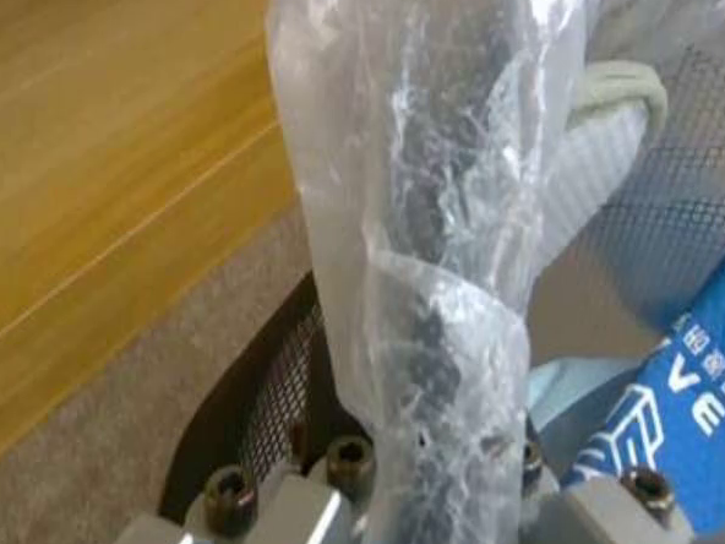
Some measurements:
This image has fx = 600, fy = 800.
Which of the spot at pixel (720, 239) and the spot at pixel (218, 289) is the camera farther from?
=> the spot at pixel (218, 289)
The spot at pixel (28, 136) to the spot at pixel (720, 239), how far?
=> about 39.0 centimeters
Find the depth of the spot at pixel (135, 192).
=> about 38.7 centimeters
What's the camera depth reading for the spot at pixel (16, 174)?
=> about 37.1 centimeters
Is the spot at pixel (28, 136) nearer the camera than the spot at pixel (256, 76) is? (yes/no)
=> yes
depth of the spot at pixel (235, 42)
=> about 47.7 centimeters
